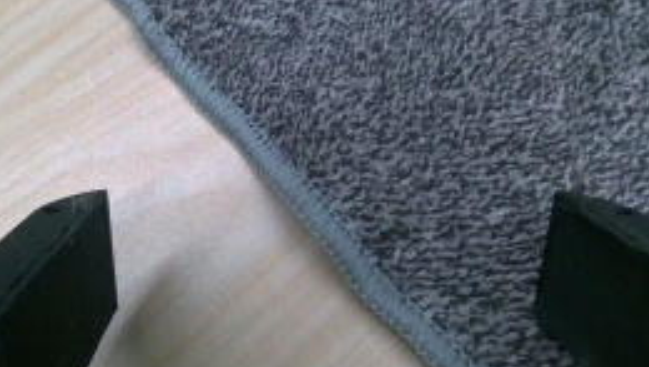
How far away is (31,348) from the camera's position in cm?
6.4

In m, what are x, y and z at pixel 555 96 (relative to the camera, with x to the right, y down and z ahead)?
(0.043, -0.017, 0.107)

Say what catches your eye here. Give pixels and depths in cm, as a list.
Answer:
- towel (522, 56): 11.0 cm

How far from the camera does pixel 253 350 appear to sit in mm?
103

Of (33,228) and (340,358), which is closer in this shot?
(33,228)

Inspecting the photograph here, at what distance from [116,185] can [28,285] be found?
0.173ft

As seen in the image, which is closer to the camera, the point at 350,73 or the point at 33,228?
the point at 33,228

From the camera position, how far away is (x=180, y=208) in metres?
0.113

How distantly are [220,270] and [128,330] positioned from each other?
2.2cm

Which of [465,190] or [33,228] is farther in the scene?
[465,190]

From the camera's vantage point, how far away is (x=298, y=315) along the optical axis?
105 millimetres

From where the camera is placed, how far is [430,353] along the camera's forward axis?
10.1cm

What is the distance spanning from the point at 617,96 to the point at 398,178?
0.150ft

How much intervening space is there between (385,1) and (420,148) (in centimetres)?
3.6

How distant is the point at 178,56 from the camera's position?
127 millimetres

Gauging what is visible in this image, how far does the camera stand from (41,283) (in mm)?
67

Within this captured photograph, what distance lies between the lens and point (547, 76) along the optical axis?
0.108 meters

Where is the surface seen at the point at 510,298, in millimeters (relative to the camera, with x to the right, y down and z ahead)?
(31, 19, 93)
